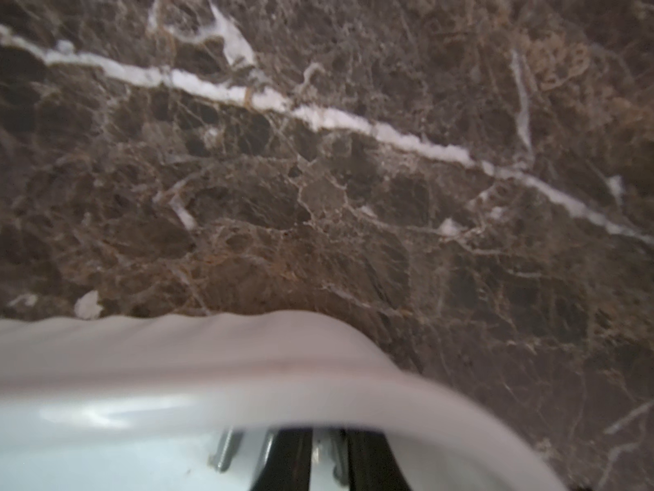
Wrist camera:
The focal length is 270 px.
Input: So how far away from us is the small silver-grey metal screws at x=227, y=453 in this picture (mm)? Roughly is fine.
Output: 94 mm
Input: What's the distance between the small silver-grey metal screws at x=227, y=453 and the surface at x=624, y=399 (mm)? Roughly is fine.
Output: 161 mm
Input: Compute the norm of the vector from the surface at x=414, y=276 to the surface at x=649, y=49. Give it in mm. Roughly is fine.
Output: 125 mm
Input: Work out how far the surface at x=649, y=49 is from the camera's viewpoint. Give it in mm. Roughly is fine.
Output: 108 mm
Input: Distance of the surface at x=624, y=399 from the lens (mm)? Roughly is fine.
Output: 115 mm
